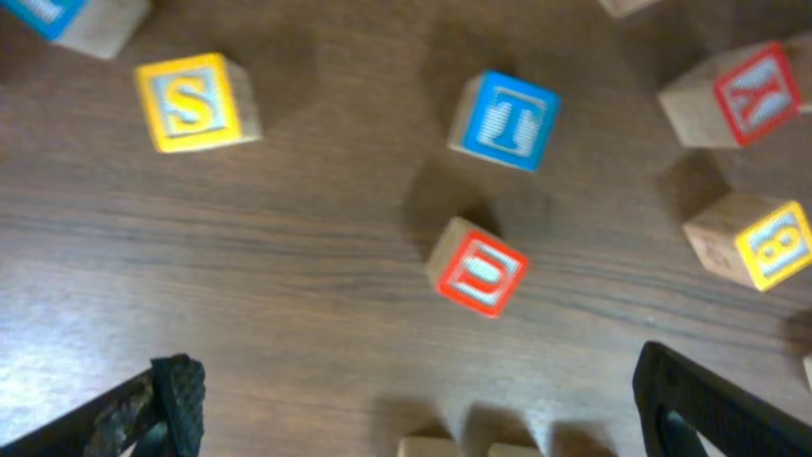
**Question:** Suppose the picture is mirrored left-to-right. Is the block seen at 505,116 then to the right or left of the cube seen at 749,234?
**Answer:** right

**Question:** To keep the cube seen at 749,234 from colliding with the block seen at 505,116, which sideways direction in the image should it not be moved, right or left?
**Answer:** left

